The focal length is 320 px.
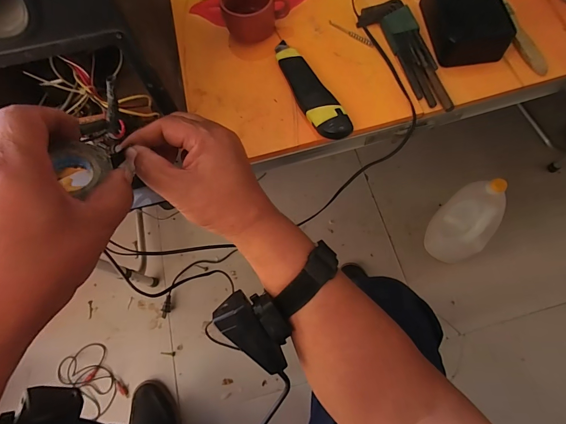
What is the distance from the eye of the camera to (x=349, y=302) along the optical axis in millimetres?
259

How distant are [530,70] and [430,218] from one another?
0.516m

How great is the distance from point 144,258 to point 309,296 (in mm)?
689

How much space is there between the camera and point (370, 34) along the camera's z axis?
400 millimetres

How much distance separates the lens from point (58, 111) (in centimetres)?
21.9

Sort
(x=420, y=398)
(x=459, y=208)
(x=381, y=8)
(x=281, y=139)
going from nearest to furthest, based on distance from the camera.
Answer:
(x=420, y=398) → (x=281, y=139) → (x=381, y=8) → (x=459, y=208)

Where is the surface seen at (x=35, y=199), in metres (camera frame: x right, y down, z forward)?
(-0.133, -0.007, 0.182)

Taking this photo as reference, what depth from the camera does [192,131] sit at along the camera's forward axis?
25.7 centimetres

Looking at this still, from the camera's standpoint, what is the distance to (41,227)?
0.595 ft

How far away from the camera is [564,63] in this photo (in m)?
0.363

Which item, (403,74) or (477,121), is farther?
(477,121)

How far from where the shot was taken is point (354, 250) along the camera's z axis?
85.3cm

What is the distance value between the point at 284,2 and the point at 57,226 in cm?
36.6

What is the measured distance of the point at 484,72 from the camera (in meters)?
0.374

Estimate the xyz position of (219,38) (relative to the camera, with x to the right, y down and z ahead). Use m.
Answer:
(-0.084, -0.232, 0.425)

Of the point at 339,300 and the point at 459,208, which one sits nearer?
the point at 339,300

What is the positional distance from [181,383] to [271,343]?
2.131ft

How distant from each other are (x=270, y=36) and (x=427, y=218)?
24.91 inches

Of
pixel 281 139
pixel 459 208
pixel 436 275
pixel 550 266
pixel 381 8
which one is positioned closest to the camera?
pixel 281 139

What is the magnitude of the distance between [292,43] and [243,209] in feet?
0.880

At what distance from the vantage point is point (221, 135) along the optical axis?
0.852 feet

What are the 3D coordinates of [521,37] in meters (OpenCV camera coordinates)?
(0.287, -0.210, 0.363)

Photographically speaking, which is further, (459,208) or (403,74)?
(459,208)
